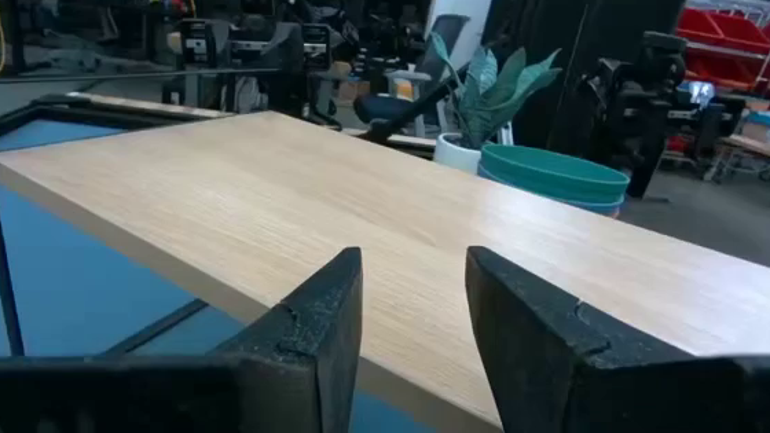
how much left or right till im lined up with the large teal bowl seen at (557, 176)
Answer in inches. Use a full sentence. The sideways correction needed to align the end effector with the large teal bowl seen at (557, 176) is 5.2 in to the right.
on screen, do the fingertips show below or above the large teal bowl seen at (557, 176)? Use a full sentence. In the photo, the fingertips are below the large teal bowl seen at (557, 176).
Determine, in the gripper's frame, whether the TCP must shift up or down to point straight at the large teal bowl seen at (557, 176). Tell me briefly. Move down.
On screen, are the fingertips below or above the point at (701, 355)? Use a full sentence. The fingertips appear above the point at (701, 355) in the 2D image.
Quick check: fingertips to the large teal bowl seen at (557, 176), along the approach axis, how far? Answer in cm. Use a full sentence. In the gripper's forward direction, the gap from the tips to the large teal bowl seen at (557, 176) measures 23.1 cm.
